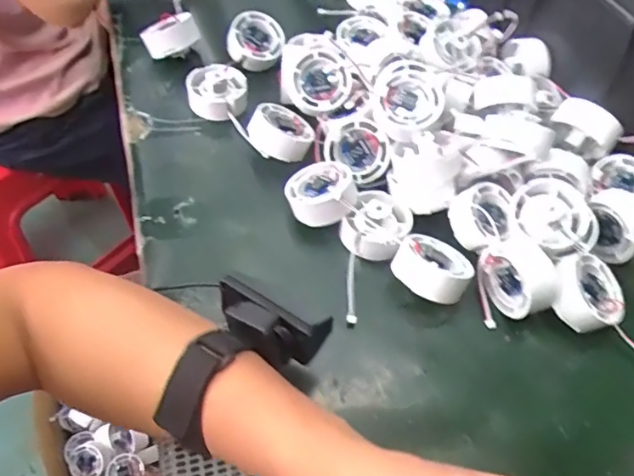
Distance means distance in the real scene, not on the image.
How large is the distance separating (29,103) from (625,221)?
772mm

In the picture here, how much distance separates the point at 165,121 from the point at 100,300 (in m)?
0.264

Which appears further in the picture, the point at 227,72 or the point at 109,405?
the point at 227,72

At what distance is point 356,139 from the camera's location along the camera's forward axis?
0.449 m

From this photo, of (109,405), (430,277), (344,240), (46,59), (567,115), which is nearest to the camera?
(109,405)

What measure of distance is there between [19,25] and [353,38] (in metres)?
0.469

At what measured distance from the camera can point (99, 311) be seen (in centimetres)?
30.1

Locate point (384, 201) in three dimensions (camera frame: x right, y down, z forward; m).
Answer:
(0.055, -0.030, 0.433)

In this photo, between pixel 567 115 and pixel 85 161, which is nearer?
pixel 567 115

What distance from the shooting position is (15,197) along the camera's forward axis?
88.6 cm

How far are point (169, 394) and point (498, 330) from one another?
243mm

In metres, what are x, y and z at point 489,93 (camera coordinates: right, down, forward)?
(0.156, -0.131, 0.478)

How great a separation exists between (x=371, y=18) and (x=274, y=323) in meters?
0.420

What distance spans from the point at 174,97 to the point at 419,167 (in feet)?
0.876

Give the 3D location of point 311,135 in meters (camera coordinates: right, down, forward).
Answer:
(-0.005, -0.093, 0.478)

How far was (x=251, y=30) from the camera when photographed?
0.556m

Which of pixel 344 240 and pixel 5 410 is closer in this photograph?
pixel 344 240

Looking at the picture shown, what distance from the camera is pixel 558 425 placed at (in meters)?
0.343

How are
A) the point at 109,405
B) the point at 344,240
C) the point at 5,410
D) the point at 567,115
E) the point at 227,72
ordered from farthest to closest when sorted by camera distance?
the point at 5,410, the point at 227,72, the point at 567,115, the point at 344,240, the point at 109,405

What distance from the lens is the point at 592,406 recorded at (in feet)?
1.163

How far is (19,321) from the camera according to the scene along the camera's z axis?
0.945ft

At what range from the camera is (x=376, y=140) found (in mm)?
452

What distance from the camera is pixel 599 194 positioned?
0.433 m
